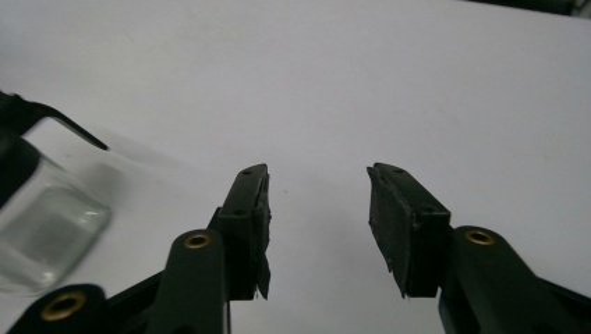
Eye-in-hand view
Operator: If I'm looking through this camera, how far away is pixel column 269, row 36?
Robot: The camera is 0.311 metres from pixel column 269, row 36.
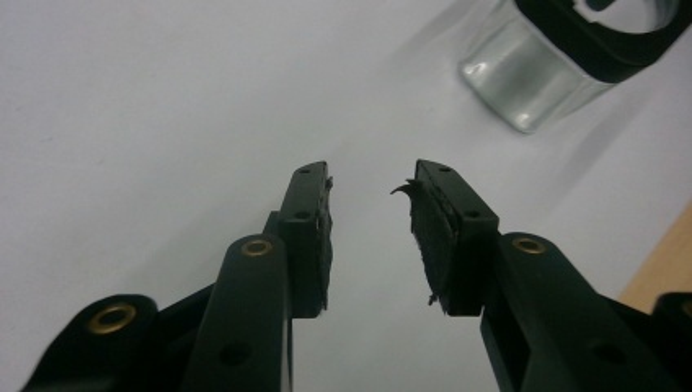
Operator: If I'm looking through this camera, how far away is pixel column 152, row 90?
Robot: The camera is 0.211 metres from pixel column 152, row 90.
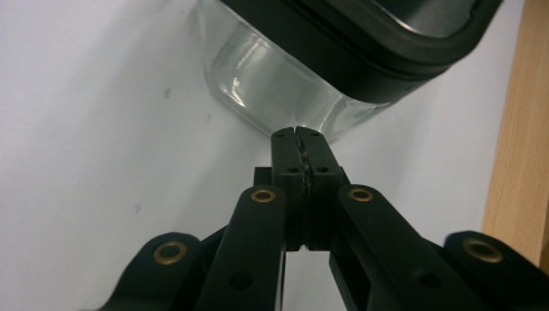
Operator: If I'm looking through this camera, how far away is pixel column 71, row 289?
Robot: The camera is 0.107 metres from pixel column 71, row 289.
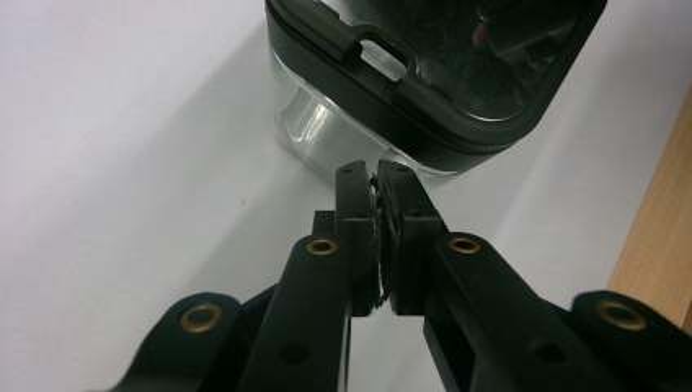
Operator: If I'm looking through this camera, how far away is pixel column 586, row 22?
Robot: The camera is 0.088 metres from pixel column 586, row 22.
